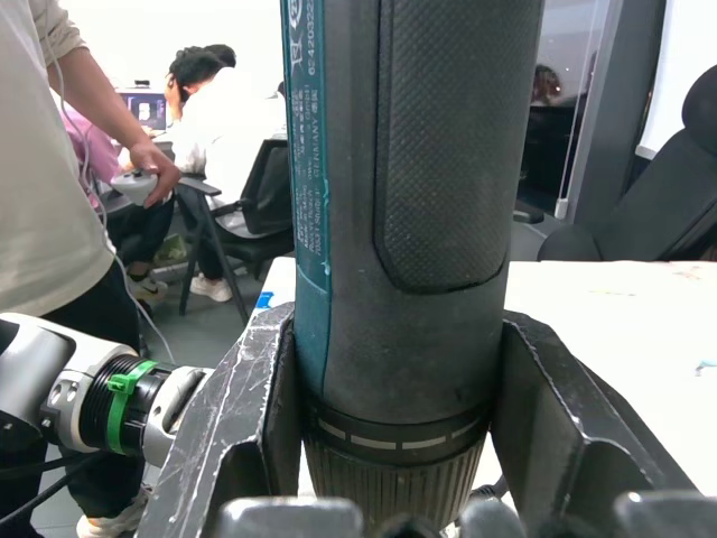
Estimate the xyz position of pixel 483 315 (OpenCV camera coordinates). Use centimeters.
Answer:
(1.9, 0.8, 6.9)

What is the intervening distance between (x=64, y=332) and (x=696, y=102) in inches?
42.23

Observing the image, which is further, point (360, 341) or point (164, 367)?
point (164, 367)

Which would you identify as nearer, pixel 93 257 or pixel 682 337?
pixel 682 337

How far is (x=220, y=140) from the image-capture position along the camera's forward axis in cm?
149.5

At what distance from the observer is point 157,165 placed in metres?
0.732

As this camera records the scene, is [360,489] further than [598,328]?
No

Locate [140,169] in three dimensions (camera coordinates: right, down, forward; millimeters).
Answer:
(-363, -157, 727)

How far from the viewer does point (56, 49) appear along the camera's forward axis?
2.260 ft

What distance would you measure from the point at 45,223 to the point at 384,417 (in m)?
0.714

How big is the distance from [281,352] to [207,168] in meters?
1.608

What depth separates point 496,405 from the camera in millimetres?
82

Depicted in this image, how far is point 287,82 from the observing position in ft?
0.210

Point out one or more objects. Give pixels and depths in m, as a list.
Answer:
- barrel (402, 223): 0.060 m

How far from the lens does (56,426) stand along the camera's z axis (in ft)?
0.808

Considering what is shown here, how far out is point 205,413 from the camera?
62 mm

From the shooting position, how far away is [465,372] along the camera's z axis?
0.235 feet
